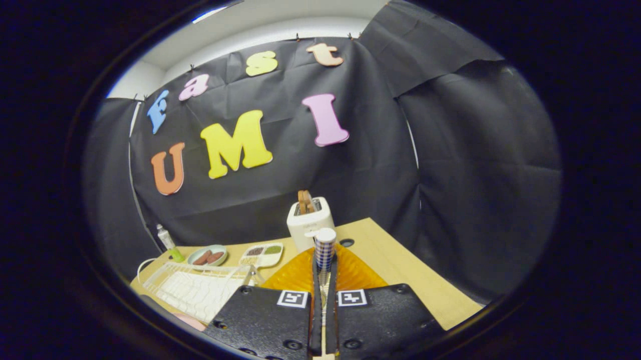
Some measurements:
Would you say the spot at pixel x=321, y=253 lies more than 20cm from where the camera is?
No
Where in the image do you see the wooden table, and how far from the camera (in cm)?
x=400, y=265, 33.3cm
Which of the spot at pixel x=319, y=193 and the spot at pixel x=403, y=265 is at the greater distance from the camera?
spot at pixel x=319, y=193
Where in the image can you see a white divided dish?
x=261, y=254
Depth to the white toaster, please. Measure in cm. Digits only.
39.9
